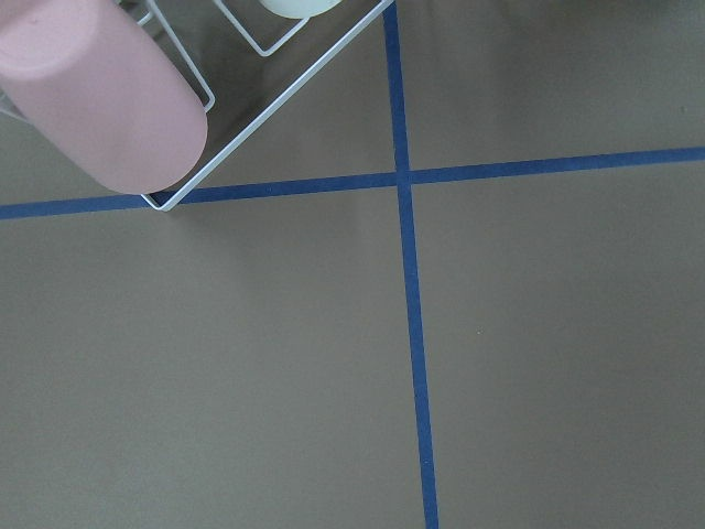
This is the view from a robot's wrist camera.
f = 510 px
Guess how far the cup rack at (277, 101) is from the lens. 35.5 centimetres
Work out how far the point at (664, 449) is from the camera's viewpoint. 37.2 centimetres
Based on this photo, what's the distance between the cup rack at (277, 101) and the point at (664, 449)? 37.4 centimetres
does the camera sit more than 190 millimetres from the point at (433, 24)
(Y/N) Y
